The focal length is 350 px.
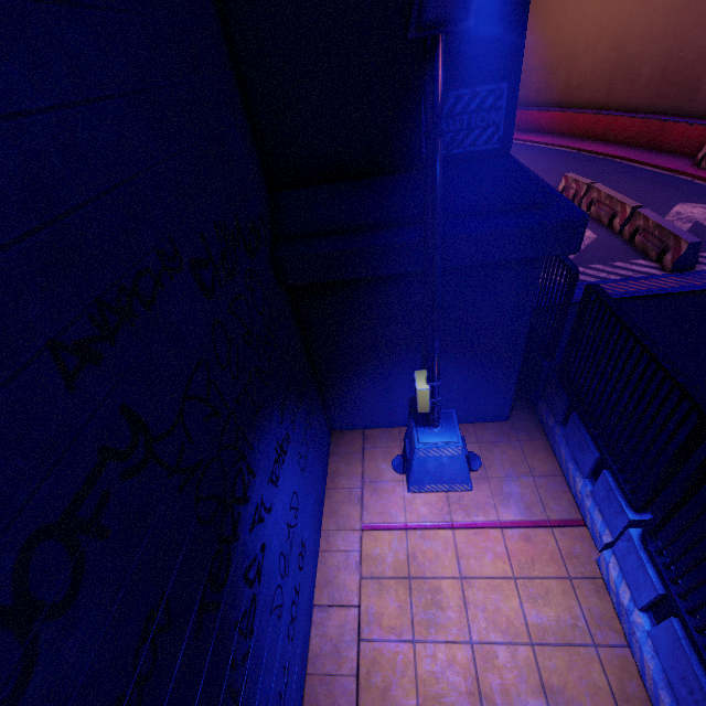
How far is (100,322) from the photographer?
1.77 meters

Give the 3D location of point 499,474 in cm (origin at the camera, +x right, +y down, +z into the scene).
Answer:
(244, 204, 589)

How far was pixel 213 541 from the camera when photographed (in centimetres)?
260

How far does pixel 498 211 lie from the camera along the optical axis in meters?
4.17

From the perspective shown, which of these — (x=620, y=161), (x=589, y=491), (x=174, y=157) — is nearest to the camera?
(x=174, y=157)

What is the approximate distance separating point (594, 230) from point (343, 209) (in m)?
11.8

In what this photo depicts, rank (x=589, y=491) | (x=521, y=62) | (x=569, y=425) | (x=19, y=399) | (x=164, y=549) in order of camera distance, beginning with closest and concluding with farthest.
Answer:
(x=19, y=399) < (x=164, y=549) < (x=521, y=62) < (x=589, y=491) < (x=569, y=425)

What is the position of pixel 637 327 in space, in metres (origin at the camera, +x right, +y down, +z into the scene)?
(3.25, -0.30, 4.04)

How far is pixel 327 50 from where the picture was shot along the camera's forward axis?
362 centimetres

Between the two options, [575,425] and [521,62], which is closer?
[521,62]

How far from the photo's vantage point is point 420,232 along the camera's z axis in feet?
13.7

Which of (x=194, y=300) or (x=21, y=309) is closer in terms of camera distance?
(x=21, y=309)

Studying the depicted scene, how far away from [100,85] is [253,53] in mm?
2454

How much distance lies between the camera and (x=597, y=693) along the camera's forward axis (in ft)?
12.7

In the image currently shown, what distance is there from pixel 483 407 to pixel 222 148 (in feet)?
18.4

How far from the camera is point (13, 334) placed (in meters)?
1.36

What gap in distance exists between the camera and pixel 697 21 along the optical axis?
1468 cm

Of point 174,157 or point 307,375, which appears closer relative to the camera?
point 174,157

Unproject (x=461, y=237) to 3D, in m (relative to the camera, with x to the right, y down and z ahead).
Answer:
(1.27, -1.34, 4.11)

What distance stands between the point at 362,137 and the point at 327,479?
17.3ft

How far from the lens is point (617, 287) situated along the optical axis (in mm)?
9453

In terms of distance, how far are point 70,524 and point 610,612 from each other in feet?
19.0

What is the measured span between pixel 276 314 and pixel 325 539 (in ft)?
11.9
